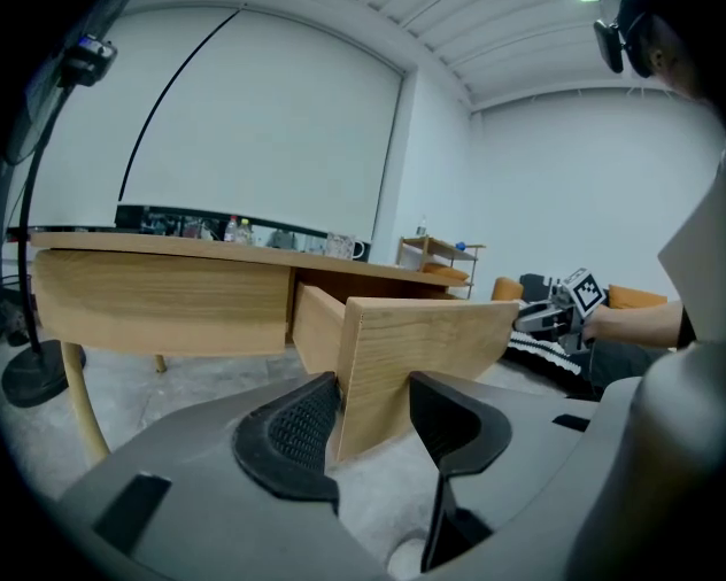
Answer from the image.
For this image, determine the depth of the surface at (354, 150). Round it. 42 inches
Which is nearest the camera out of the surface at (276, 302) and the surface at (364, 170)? the surface at (276, 302)
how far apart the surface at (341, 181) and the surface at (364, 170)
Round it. 9 inches
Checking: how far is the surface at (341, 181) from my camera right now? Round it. 43 inches
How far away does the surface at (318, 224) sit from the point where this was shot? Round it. 43 inches
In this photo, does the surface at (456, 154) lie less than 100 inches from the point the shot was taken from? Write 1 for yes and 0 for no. 1
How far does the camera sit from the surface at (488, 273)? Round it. 57 inches
